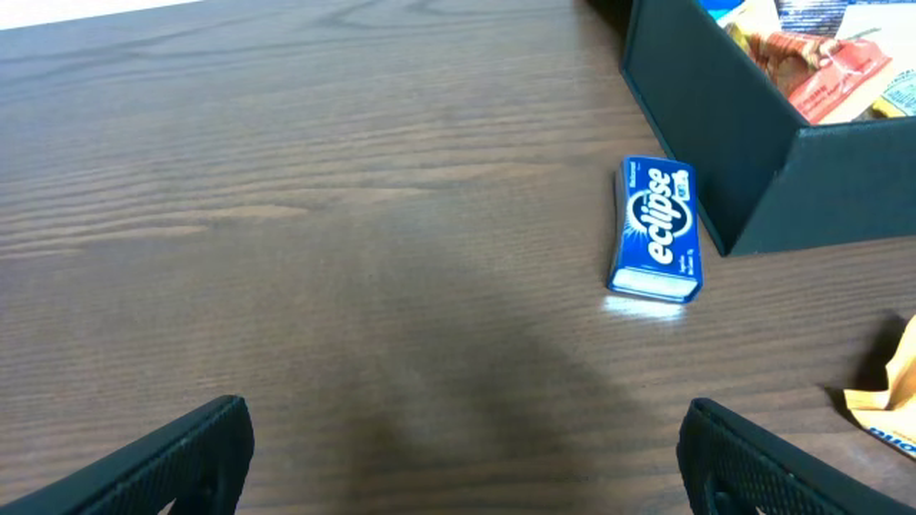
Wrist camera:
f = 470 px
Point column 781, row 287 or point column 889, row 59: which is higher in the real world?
Point column 889, row 59

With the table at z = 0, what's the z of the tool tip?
About 0.101 m

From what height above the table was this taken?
About 0.196 m

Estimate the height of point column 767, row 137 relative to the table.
About 0.065 m

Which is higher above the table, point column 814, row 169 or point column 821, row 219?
Point column 814, row 169

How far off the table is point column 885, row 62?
About 0.087 m

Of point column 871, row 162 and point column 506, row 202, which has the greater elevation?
Point column 871, row 162

